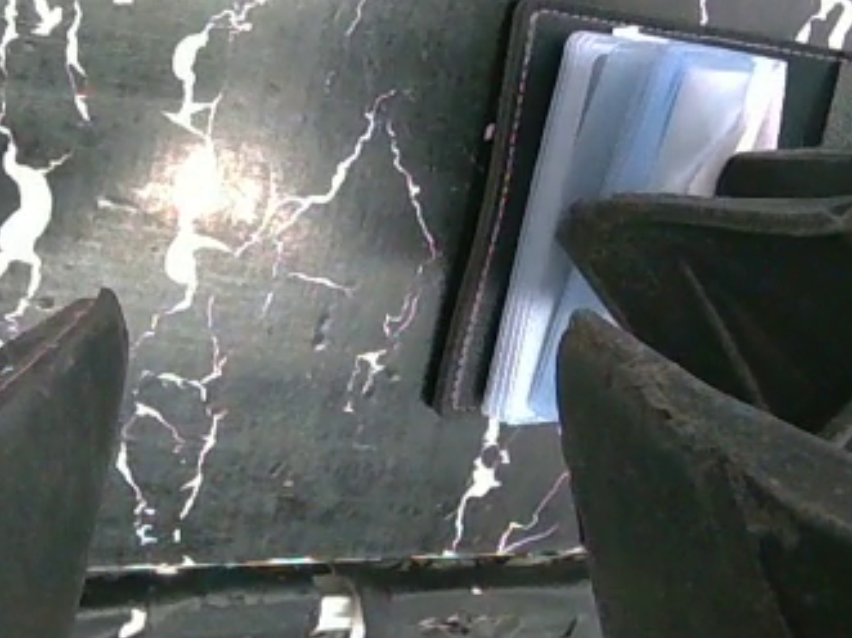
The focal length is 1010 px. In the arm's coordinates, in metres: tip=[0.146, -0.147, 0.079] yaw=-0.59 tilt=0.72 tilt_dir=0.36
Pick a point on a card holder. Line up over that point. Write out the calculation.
Card holder: pixel (842, 104)
Where the gripper would land: (191, 206)
Error right in the image ≈ 0.186 m
Error up in the image ≈ 0.005 m
Image right, in the arm's axes = (cos(yaw), sin(yaw)) = (cos(-0.59), sin(-0.59)) = (0.831, -0.556)
Image up, in the arm's axes = (-sin(yaw), cos(yaw)) = (0.556, 0.831)
Move = error right × image right + error up × image up = 0.186 × (0.831, -0.556) + 0.005 × (0.556, 0.831) = (0.157, -0.099) m
Target = tip + move = (0.146, -0.147) + (0.157, -0.099) = (0.303, -0.246) m
Distance to move = √(0.157² + (-0.099)²) = 0.186 m
Lined up before the move (within 0.02 m)? 0.186 ≥ 0.02, so no
